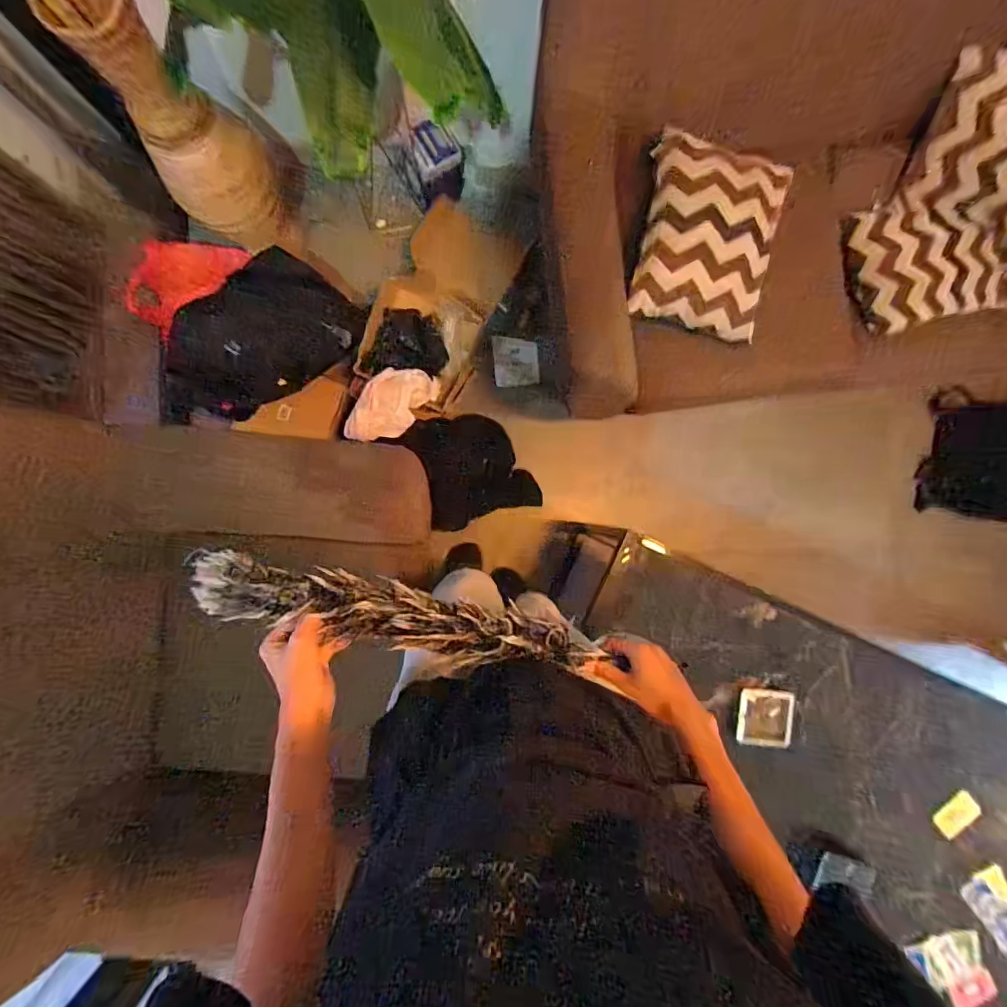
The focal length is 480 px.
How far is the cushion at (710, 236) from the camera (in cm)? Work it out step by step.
Edges: (725, 147), (680, 326)
Real size: about 35.5 cm
Apparent size = sqrt((725 - 680)^2 + (326 - 147)^2) = 185 px
Distance = focal length * real size / apparent size = 480 * 35.5 / 185 = 92.1 cm
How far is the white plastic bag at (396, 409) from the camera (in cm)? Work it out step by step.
Edges: (420, 369), (354, 440)
Real size: about 25.0 cm
Apparent size = sqrt((420 - 354)^2 + (440 - 369)^2) = 97 px
Distance = focal length * real size / apparent size = 480 * 25.0 / 97 = 123.7 cm
